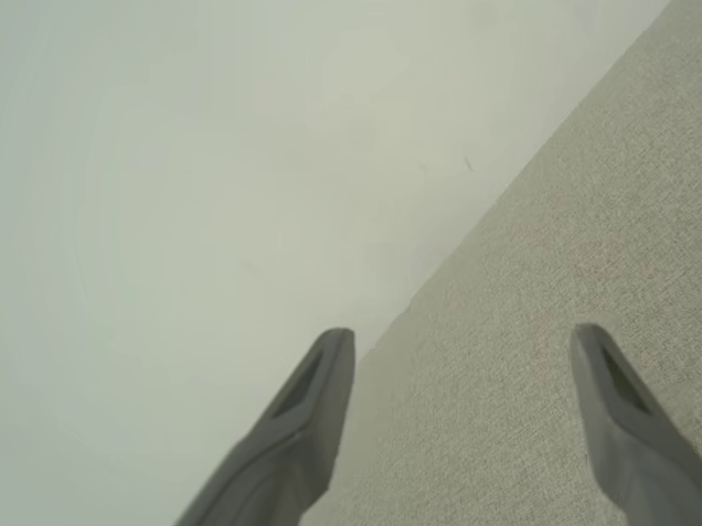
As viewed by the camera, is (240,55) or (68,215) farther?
(68,215)

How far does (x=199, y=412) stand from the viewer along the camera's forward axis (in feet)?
2.929

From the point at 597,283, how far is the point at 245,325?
23.94 inches

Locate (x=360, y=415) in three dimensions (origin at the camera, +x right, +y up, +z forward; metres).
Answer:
(0.007, -0.127, 0.457)

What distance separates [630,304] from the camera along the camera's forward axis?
0.219 m

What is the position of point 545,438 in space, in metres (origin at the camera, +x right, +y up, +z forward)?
(0.086, -0.078, 0.226)

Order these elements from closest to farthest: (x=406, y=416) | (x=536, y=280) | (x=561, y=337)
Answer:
(x=561, y=337) < (x=536, y=280) < (x=406, y=416)

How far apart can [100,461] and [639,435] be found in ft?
3.489

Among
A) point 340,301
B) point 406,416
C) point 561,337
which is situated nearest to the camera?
point 561,337

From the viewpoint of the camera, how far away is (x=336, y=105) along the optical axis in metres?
0.624

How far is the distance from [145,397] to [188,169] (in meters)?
0.390

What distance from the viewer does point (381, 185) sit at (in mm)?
658

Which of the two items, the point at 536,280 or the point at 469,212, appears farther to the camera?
the point at 469,212

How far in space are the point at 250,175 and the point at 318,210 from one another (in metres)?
0.083

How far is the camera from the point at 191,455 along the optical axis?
94.7cm

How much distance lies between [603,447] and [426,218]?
59.7cm

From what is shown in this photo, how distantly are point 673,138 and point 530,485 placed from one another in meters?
0.187

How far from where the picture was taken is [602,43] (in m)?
0.536

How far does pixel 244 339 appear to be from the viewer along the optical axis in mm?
806

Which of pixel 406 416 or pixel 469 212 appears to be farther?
pixel 469 212

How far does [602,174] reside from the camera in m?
0.302

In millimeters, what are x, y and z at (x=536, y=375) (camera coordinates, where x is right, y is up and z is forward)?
(91, -55, 254)

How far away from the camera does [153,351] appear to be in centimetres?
84.1
